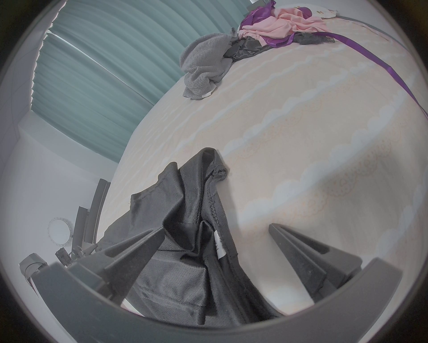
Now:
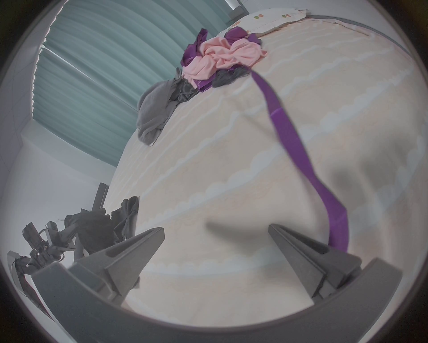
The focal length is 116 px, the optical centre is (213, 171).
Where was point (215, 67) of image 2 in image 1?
[292, 30]
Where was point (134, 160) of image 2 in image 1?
[163, 128]
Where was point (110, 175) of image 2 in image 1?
[111, 170]
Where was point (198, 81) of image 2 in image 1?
[270, 39]
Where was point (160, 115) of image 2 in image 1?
[217, 65]
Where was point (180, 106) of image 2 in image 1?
[245, 60]
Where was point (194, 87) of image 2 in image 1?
[262, 44]
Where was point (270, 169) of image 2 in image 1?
out of view
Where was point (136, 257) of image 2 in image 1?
on the gripper
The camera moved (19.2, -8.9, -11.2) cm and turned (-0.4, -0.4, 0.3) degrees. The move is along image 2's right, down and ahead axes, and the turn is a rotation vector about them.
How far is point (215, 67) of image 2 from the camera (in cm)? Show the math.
Match in image 1: (292, 30)
Lens distortion: too large to triangulate
Depth ≈ 23.2 cm
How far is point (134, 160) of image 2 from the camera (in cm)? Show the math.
Match in image 1: (163, 128)
Lens distortion: too large to triangulate
Depth ≈ 44.9 cm
